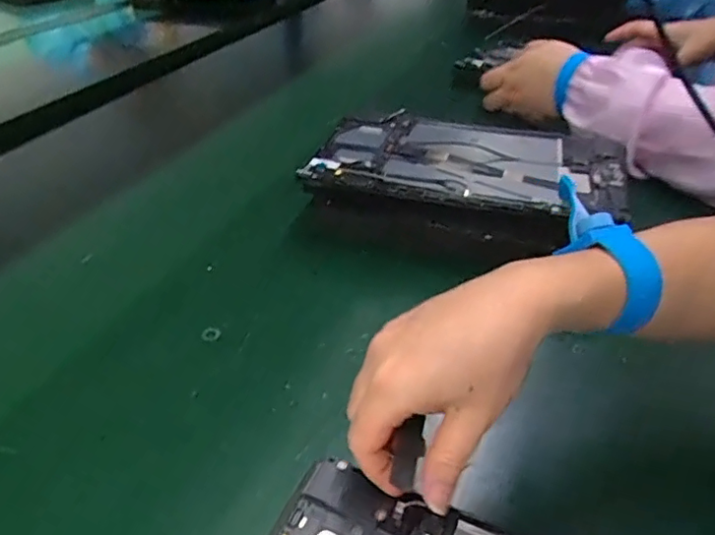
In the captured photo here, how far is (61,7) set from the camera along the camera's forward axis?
1.22 meters

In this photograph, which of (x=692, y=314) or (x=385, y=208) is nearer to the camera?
(x=692, y=314)

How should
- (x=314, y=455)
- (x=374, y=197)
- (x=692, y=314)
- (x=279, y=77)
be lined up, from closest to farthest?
(x=692, y=314) → (x=314, y=455) → (x=374, y=197) → (x=279, y=77)

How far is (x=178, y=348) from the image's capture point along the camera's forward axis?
379mm

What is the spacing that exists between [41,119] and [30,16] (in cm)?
68.7

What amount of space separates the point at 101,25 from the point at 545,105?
1.27m

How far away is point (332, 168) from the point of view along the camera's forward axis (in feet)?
1.51

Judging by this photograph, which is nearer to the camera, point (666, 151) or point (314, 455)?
point (314, 455)

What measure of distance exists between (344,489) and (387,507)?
21 mm

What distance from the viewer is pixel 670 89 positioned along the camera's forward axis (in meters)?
0.52

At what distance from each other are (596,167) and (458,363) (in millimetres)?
300

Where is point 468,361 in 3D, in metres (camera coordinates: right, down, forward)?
(0.043, 0.037, 0.228)

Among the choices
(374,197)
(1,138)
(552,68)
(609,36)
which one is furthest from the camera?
(609,36)

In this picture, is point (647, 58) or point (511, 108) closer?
point (647, 58)

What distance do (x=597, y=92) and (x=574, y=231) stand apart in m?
0.34

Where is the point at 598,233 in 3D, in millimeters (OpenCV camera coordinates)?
(108, -15, 265)

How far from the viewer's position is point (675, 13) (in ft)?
3.31

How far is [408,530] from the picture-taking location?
0.25m

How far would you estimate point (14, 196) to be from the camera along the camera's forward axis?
2.320 feet

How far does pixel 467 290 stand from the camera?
0.25 metres

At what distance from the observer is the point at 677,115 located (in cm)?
51.4

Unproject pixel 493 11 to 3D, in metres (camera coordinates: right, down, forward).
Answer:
(0.223, -0.420, 0.961)

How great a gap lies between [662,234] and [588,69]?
35.5 centimetres
